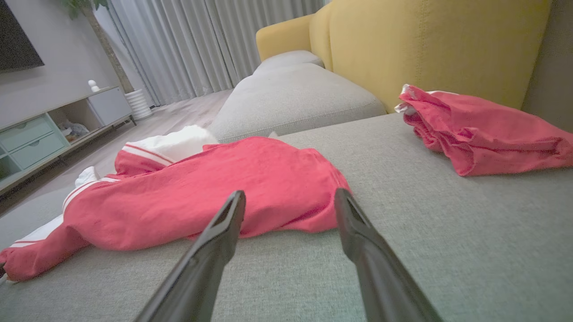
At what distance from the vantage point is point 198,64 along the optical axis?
11.108 ft

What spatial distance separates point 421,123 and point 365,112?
0.36m

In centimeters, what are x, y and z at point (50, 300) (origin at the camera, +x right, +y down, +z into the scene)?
(-23.7, 12.2, 20.7)

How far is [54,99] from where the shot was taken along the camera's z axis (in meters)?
2.16

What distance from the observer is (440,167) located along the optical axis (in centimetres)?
24.7

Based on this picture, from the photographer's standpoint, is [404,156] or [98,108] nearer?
[404,156]

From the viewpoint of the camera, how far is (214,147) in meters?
0.28

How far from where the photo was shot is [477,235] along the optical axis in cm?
17.4

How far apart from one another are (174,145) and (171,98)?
392.6 cm

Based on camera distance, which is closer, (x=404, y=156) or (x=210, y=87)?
(x=404, y=156)

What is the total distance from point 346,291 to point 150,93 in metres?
4.38

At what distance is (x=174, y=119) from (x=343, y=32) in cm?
223.2

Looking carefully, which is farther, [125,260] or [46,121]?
[46,121]

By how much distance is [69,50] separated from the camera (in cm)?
237.0

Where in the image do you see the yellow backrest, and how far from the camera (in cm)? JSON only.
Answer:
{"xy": [425, 40], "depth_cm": 47.4}

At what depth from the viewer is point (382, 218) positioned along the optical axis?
205 millimetres

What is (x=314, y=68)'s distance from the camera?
1.17m

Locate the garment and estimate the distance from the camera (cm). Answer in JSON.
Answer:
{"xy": [215, 192], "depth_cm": 22.7}

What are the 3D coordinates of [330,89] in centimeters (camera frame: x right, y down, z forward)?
(14.3, -29.5, 72.7)
